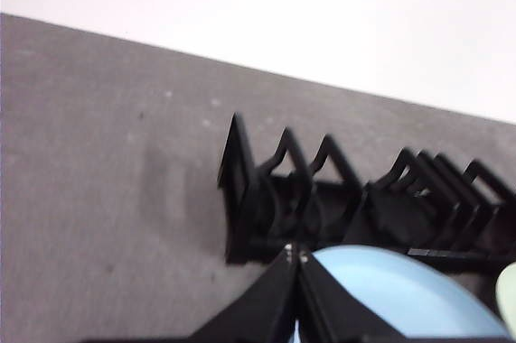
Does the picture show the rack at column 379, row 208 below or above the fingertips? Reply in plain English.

The rack at column 379, row 208 appears above the fingertips in the picture.

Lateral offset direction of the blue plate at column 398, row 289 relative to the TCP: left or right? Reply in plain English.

To grasp the blue plate at column 398, row 289, the jaws have to slide right.

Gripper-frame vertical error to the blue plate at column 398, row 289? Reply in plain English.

On the wrist cam picture, the blue plate at column 398, row 289 is away from where the fingers aim, vertically, by 0.148 meters down.

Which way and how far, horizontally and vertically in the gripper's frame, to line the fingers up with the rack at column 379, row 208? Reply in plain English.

The alignment correction needed for the rack at column 379, row 208 in the tool frame is 0.091 meters to the right and 0.117 meters down.

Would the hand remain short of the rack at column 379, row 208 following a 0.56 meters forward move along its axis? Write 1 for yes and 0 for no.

0

